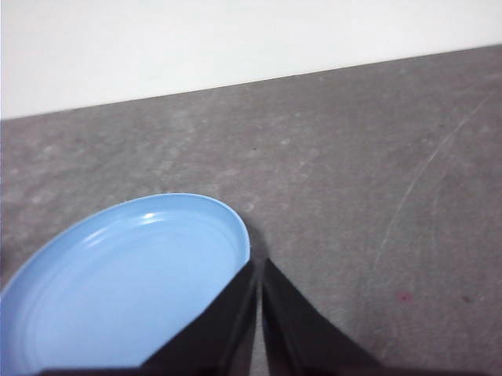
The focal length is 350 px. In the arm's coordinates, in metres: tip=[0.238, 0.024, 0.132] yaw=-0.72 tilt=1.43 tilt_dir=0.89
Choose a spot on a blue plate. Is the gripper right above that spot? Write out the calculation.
Blue plate: pixel (126, 291)
Spot straight below the gripper: below the image
Offset right in the image: about -0.138 m
Offset up in the image: about 0.120 m
Image right, in the arm's axes = (cos(yaw), sin(yaw)) = (cos(-0.72), sin(-0.72)) = (0.752, -0.659)
Image up, in the arm's axes = (-sin(yaw), cos(yaw)) = (0.659, 0.752)
Move = offset right * image right + offset up * image up = -0.138 * (0.752, -0.659) + 0.120 * (0.659, 0.752) = (-0.025, 0.181) m
New position = tip + move = (0.238, 0.024) + (-0.025, 0.181) = (0.213, 0.205) m
Distance to move = sqrt((-0.025)^2 + 0.181^2) = 0.183 m
Lined up (within 0.02 m)? 0.183 >= 0.02, so no
